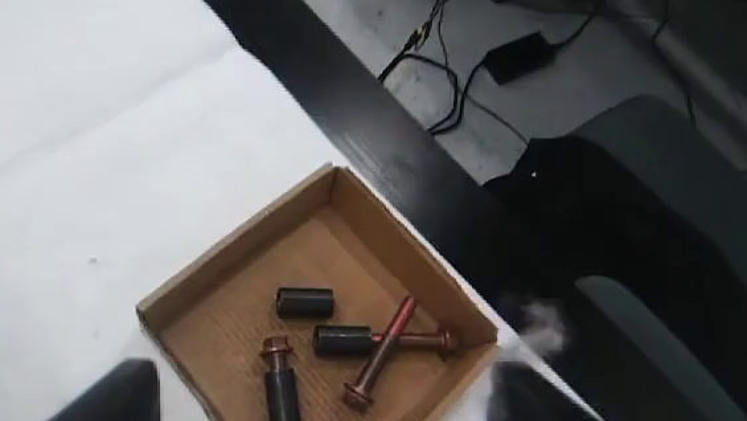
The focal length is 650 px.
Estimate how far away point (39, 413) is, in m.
0.362
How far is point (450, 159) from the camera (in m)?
0.497
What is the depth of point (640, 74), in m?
1.675
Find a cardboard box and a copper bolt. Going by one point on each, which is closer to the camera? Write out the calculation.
Cardboard box: at (327, 234), depth ≈ 44.5 cm
Copper bolt: at (357, 393), depth ≈ 38.8 cm
Depths: 38.8 < 44.5
Closer: copper bolt
